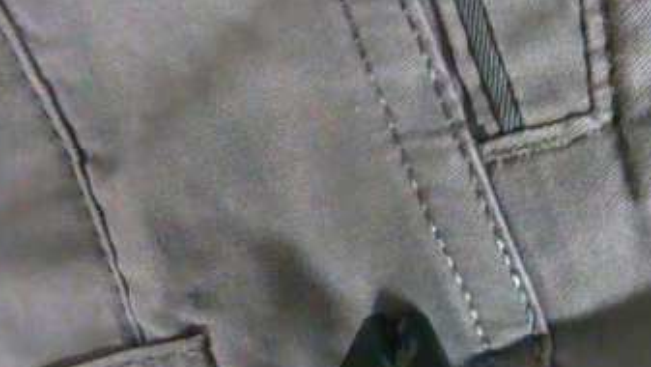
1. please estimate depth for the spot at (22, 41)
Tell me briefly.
Depth: 10.2 cm.
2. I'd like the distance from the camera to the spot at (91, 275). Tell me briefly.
Roughly 11.0 cm from the viewpoint.
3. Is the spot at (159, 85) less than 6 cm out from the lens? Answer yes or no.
no
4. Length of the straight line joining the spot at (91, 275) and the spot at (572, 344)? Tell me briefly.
The distance is about 7.7 cm.
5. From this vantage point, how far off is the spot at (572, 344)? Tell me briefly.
Depth: 9.0 cm.
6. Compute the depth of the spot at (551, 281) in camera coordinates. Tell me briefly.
It's about 8.8 cm away.
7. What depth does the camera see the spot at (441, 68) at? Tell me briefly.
Somewhere near 8.5 cm.
